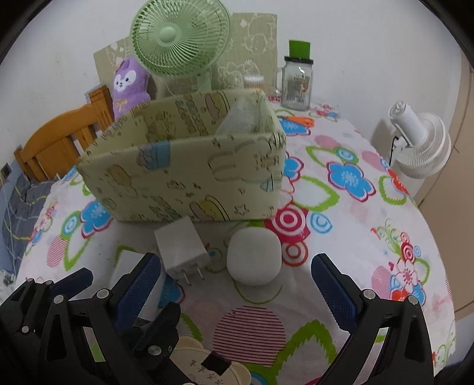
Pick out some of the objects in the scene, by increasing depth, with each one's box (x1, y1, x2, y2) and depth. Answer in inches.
1. cream patterned storage box: [77, 90, 286, 222]; 4.9 in
2. white power adapter: [155, 217, 210, 285]; 5.8 in
3. clear plastic bag: [214, 99, 260, 135]; 7.6 in
4. orange plastic object: [285, 116, 314, 128]; 13.9 in
5. purple plush toy: [112, 57, 150, 121]; 14.4 in
6. glass mason jar: [274, 56, 313, 110]; 14.4 in

